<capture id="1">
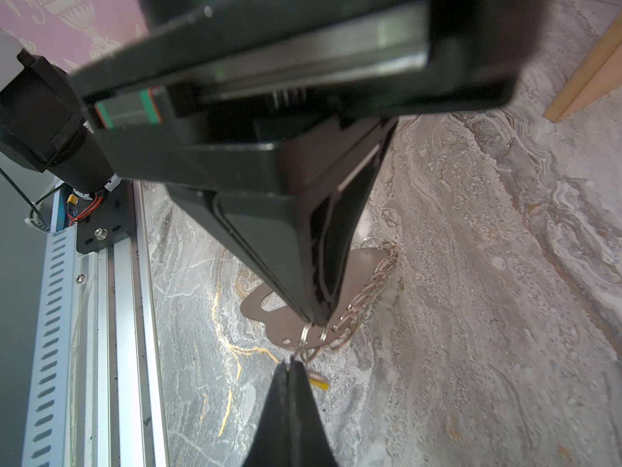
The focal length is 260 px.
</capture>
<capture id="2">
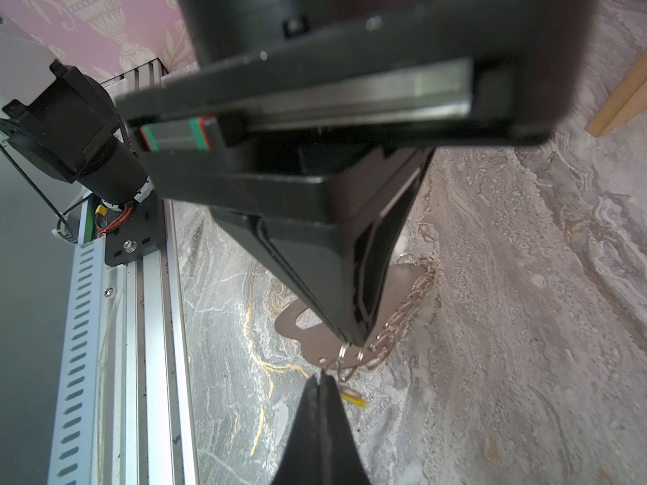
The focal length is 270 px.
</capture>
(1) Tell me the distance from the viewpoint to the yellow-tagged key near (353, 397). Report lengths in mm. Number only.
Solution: 215
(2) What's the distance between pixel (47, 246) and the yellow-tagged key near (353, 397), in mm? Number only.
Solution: 420
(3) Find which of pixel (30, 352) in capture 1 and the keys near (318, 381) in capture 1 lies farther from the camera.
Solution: pixel (30, 352) in capture 1
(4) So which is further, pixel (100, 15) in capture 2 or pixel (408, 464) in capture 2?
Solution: pixel (100, 15) in capture 2
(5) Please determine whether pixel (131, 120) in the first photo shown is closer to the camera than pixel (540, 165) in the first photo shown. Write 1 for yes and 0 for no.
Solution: 1
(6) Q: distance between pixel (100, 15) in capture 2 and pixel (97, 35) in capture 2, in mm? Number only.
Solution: 31
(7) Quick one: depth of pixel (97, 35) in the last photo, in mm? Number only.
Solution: 461
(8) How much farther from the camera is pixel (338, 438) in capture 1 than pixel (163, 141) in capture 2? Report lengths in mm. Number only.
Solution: 131
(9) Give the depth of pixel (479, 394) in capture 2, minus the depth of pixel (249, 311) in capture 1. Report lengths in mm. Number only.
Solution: -39
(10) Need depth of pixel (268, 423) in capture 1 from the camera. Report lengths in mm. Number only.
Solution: 67
